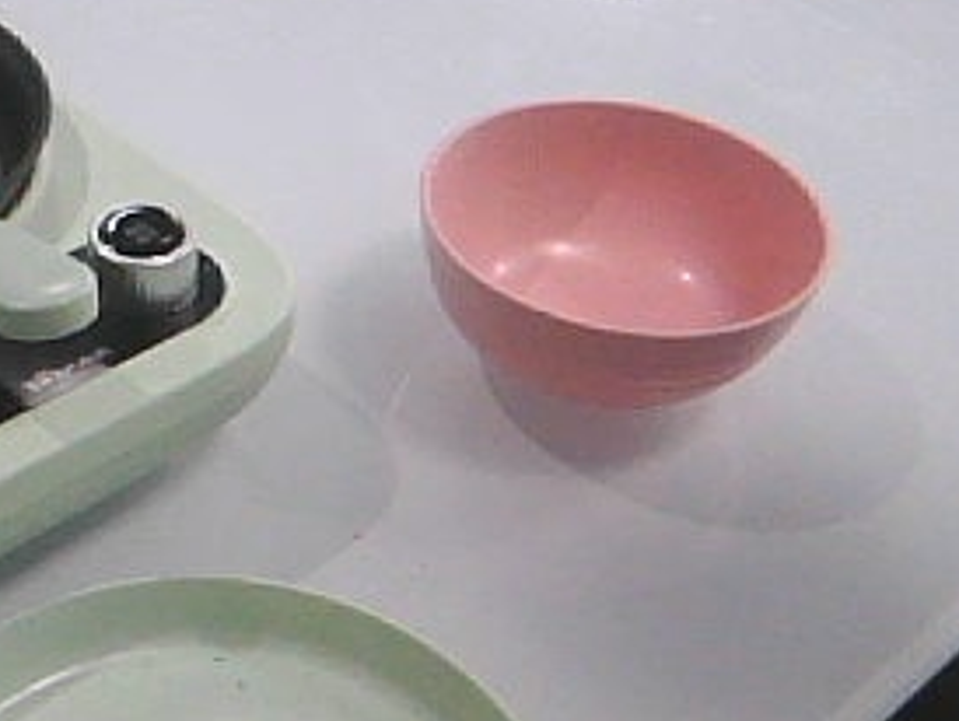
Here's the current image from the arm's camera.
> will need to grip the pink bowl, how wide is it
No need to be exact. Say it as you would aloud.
Thirteen centimetres
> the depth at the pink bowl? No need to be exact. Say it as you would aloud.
Sixty-one centimetres
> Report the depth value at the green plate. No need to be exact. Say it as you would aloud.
Forty-eight centimetres
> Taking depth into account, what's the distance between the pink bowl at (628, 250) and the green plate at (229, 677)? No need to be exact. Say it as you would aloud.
Twenty-four centimetres
